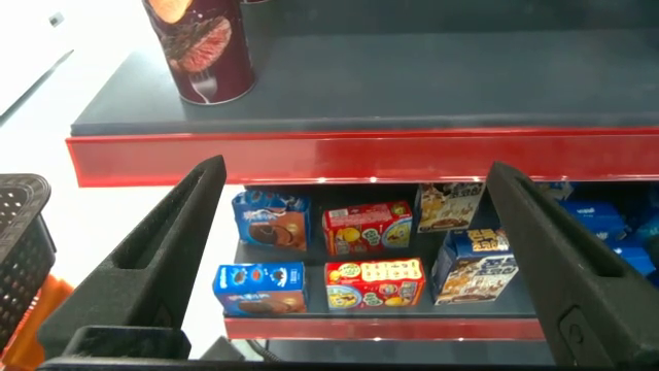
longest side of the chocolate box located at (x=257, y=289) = 12.5 cm
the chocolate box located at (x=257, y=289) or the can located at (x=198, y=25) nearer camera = The can
